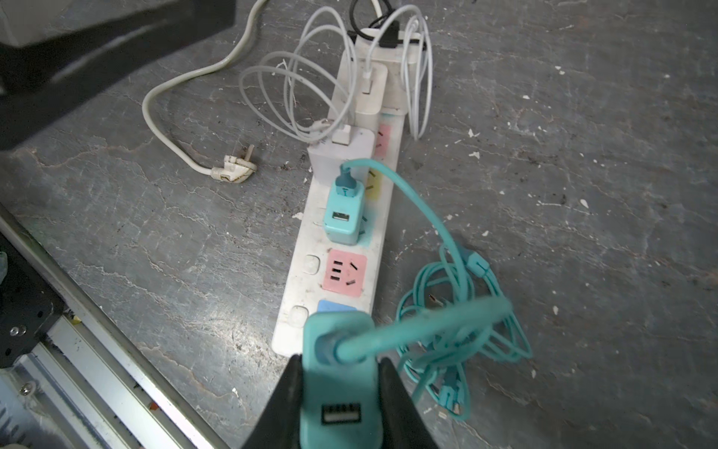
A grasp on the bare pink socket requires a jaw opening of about 34 millimeters.
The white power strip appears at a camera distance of 219 millimeters.
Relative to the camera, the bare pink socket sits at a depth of 219 millimeters.
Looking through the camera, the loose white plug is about 263 millimeters away.
